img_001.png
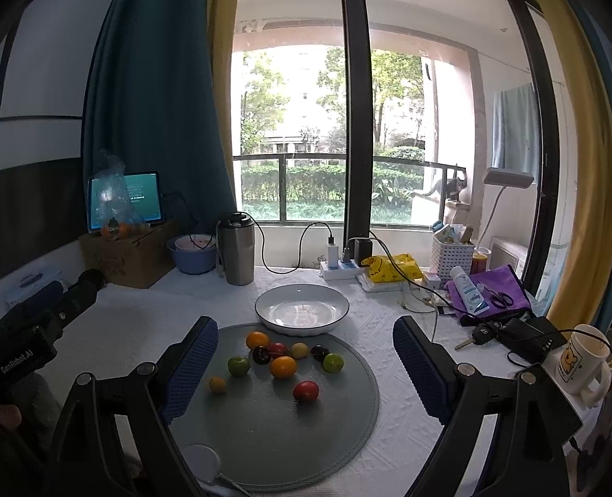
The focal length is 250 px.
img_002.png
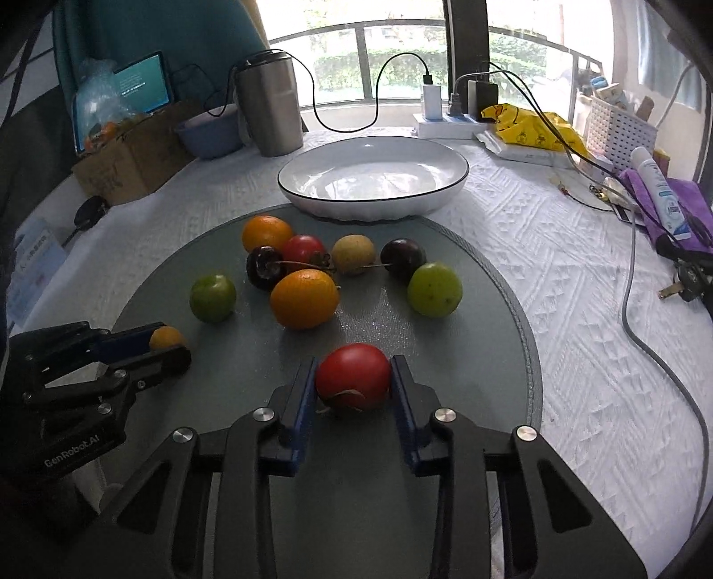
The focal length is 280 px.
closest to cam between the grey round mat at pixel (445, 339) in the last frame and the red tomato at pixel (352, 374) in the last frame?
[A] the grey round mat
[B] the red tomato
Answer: B
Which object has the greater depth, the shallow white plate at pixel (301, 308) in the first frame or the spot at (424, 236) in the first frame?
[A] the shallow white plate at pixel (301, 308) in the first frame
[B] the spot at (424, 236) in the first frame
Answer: B
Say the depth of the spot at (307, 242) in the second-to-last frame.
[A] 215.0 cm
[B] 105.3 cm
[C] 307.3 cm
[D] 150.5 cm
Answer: A
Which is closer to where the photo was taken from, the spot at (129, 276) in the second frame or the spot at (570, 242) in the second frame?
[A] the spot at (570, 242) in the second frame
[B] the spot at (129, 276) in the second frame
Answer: A
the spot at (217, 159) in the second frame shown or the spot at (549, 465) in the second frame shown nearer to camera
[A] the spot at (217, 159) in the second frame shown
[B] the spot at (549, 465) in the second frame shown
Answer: B
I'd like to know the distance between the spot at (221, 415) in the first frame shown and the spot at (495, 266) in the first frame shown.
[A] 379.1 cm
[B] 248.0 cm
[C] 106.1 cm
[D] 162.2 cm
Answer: B
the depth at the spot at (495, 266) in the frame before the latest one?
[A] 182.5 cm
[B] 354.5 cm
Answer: A
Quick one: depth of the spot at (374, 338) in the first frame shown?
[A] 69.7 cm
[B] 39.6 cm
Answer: B
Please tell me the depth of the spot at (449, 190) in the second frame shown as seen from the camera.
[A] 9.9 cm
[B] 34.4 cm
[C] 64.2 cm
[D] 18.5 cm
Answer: D
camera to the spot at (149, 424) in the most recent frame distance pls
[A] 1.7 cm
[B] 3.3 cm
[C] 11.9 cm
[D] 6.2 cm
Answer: C
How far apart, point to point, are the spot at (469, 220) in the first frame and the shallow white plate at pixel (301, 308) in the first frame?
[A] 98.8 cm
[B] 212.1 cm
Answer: B
